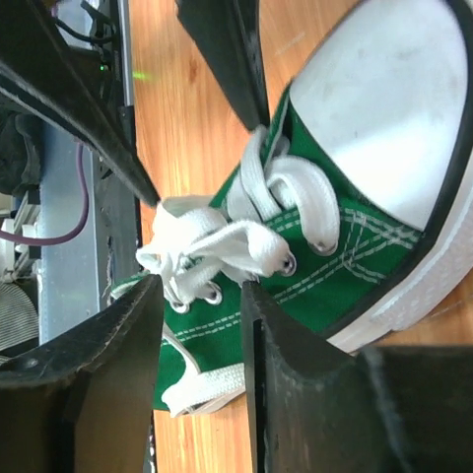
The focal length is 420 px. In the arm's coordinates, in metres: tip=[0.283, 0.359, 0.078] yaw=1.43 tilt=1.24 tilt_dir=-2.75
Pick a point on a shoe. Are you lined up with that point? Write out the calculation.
Shoe: at (356, 212)
Going straight down, the gripper lands at: (211, 284)
Gap right in the picture ~ 0.049 m
Gap up in the picture ~ 0.022 m
Picture right, in the arm's axes = (cos(yaw), sin(yaw)) = (cos(1.43), sin(1.43)) = (0.140, 0.990)
Picture up, in the arm's axes = (-sin(yaw), cos(yaw)) = (-0.990, 0.140)
Move = gap right * picture right + gap up * picture up = 0.049 * (0.140, 0.990) + 0.022 * (-0.990, 0.140) = (-0.015, 0.052) m
New position = tip + move = (0.283, 0.359) + (-0.015, 0.052) = (0.268, 0.411) m
Distance to move = sqrt((-0.015)**2 + 0.052**2) = 0.054 m
Lined up (within 0.02 m)? 0.054 >= 0.02, so no
